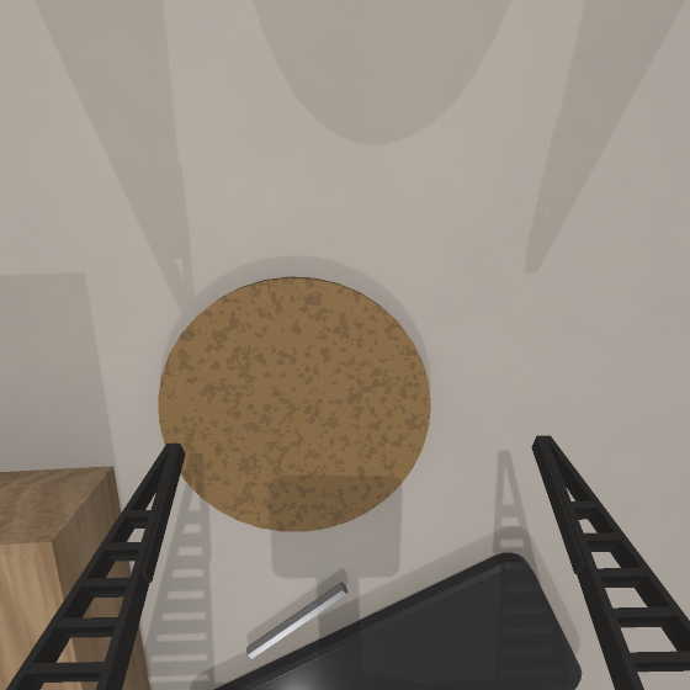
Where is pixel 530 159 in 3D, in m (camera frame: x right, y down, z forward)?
(0.057, -0.057, 0.148)

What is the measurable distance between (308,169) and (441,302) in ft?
0.195

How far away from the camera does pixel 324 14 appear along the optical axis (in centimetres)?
13.5

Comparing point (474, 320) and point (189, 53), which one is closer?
point (189, 53)

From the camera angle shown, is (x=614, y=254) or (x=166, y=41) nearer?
(x=166, y=41)

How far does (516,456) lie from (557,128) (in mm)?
110

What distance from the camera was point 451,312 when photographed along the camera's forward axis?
159 mm

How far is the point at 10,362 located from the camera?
0.504 feet

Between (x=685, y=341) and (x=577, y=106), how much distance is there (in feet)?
0.290

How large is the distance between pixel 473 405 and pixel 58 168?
0.151m

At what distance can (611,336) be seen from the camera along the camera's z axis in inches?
6.47

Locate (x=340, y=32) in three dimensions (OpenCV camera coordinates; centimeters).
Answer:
(-0.1, -8.9, 13.6)

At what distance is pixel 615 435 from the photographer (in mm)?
174

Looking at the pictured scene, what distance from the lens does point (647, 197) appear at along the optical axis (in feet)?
0.502

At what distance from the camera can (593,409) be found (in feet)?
0.560

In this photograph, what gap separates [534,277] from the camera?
0.157m

